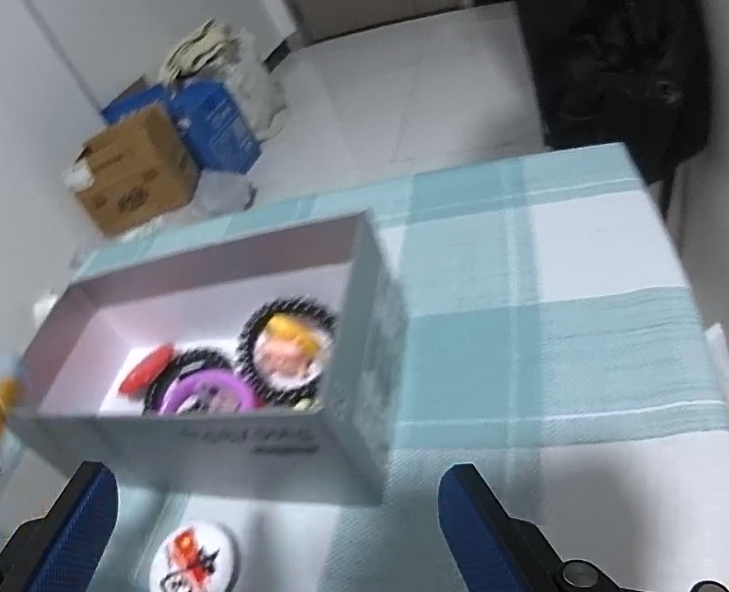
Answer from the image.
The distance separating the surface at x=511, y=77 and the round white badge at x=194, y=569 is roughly 153.1 centimeters.
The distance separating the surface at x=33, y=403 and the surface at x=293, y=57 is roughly 238.4 centimeters.
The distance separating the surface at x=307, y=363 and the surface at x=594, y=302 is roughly 13.2 centimeters.
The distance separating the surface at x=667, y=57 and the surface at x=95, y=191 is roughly 114.5 centimeters.
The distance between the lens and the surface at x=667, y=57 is 32.3 centimeters.
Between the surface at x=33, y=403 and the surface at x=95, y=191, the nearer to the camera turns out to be the surface at x=33, y=403.
